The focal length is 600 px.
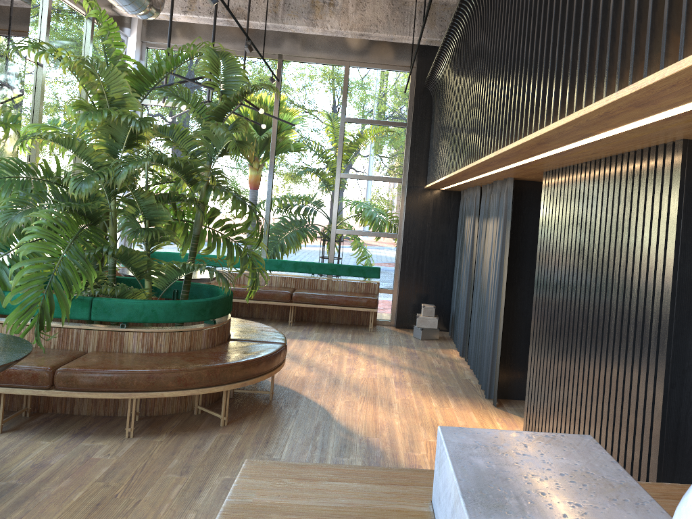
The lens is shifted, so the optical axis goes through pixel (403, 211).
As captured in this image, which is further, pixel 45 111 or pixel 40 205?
pixel 45 111

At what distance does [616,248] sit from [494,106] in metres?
1.41

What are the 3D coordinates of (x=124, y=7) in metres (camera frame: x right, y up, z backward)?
(-2.86, 2.09, -6.15)

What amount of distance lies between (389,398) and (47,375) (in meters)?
2.66

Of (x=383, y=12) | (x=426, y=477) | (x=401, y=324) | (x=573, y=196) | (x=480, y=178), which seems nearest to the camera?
(x=426, y=477)

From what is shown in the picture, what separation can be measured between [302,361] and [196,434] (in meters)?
2.19

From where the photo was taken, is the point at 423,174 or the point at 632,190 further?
the point at 423,174

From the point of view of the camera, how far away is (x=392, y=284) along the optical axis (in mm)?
8794

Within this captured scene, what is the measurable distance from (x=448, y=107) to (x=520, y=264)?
81.9 inches

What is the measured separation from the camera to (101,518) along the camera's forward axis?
2967mm

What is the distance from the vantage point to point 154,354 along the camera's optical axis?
4.33 meters

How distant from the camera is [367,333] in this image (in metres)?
8.04

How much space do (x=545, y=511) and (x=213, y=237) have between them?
5.21m

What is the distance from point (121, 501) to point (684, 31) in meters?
3.37

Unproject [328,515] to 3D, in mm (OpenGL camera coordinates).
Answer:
(-137, -563, -1109)

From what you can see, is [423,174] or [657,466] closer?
[657,466]

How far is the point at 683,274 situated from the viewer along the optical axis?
98.6 inches

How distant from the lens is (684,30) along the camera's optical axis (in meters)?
1.54

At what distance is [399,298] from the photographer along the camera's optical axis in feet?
28.1

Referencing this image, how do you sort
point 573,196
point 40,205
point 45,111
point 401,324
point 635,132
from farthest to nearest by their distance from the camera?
1. point 401,324
2. point 45,111
3. point 40,205
4. point 573,196
5. point 635,132

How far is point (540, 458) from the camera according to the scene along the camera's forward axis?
42.3 inches

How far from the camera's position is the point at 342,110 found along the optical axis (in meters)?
8.70

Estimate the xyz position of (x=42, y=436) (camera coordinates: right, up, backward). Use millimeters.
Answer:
(-2340, -1458, -3893)
